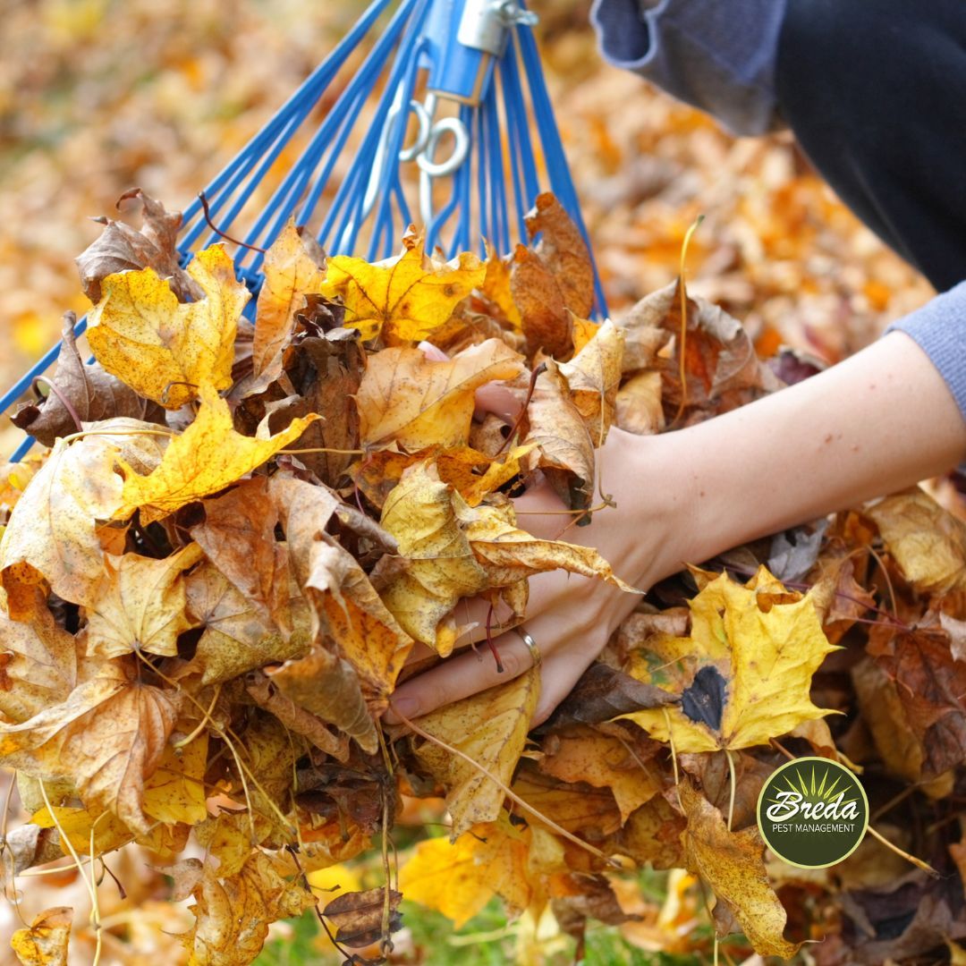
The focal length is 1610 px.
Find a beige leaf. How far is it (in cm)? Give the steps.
Location: (483, 744)
Endpoints: (450, 836), (531, 668)
Size in pixels = √((531 − 450)² + (836 − 668)²) = 187 px
Physical size ≈ 9.2 cm
Depth = focal length × physical size ÷ size in pixels = 1610 × 9.2 ÷ 187 = 79.2 cm
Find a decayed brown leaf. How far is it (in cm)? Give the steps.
Location: (735, 874)
Endpoints: (681, 783), (785, 957)
Size in pixels = √((785 − 681)² + (957 − 783)²) = 203 px
Physical size ≈ 9.8 cm
Depth = focal length × physical size ÷ size in pixels = 1610 × 9.8 ÷ 203 = 77.7 cm
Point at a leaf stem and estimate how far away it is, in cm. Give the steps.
Location: (506, 792)
Endpoints: (393, 710), (622, 867)
Size in pixels = √((622 − 393)² + (867 − 710)²) = 278 px
Physical size ≈ 13.0 cm
Depth = focal length × physical size ÷ size in pixels = 1610 × 13.0 ÷ 278 = 75.3 cm
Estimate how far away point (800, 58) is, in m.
1.115
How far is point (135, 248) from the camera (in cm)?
81.5
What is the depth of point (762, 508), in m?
0.887
